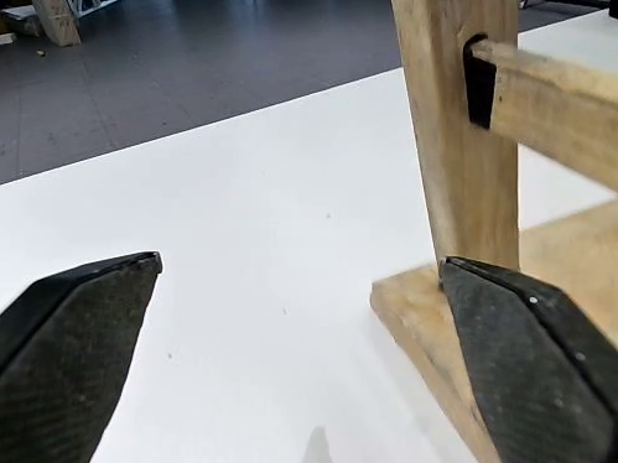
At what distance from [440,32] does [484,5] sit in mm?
15

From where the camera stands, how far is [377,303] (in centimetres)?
20.9

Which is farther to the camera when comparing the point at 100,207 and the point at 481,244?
the point at 100,207

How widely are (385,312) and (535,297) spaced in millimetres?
139

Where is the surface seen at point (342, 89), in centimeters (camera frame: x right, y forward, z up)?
(4.2, 47.6, 17.7)

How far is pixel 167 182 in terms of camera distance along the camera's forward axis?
343 millimetres

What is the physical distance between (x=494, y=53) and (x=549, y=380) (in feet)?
0.316

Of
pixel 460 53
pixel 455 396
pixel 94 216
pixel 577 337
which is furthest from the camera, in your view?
pixel 94 216

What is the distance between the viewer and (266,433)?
16.6cm

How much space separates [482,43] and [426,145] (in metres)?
0.035

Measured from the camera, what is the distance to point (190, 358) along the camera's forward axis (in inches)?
7.81

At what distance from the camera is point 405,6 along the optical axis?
0.386ft

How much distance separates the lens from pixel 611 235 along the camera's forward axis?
0.223 m

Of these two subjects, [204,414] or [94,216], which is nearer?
[204,414]

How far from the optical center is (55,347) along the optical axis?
0.198 ft

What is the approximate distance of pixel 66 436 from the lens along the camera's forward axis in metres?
0.061

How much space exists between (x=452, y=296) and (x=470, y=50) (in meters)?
0.079

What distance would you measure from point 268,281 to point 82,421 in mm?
174

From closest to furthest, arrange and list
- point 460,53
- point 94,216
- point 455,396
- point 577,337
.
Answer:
1. point 577,337
2. point 460,53
3. point 455,396
4. point 94,216

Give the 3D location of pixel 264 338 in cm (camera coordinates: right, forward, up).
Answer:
(-2.5, 20.5, -5.9)

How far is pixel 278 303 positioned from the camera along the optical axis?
0.223m

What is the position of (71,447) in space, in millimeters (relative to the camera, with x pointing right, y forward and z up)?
(-40, 62, -36)

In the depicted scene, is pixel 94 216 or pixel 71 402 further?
pixel 94 216
